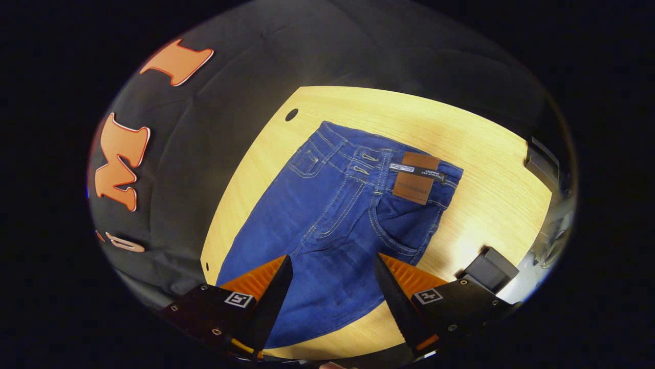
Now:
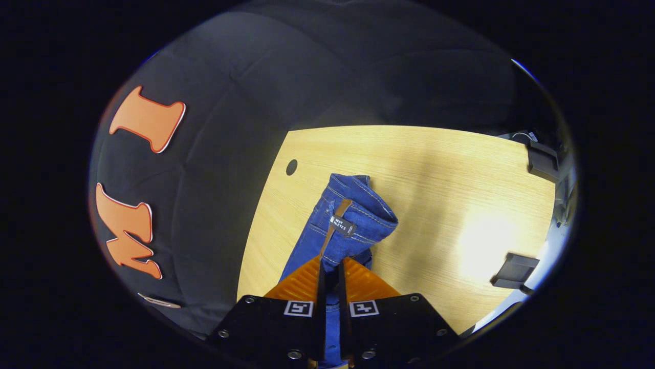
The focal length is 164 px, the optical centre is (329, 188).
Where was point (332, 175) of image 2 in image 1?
[324, 122]
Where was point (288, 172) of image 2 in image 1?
[287, 118]
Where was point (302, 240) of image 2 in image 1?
[278, 179]
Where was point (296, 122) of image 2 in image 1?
[309, 80]
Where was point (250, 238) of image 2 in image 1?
[233, 179]
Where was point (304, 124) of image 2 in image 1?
[316, 83]
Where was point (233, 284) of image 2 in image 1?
[204, 225]
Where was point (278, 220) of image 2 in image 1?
[263, 161]
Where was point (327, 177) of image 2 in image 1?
[319, 123]
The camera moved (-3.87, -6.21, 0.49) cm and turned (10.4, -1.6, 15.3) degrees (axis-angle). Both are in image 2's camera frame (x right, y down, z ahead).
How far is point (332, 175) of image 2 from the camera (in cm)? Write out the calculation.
Match in image 1: (324, 122)
Lens distortion: too large to triangulate
Estimated depth ≈ 35.1 cm
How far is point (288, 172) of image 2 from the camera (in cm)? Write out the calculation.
Match in image 1: (287, 118)
Lens distortion: too large to triangulate
Estimated depth ≈ 50.0 cm
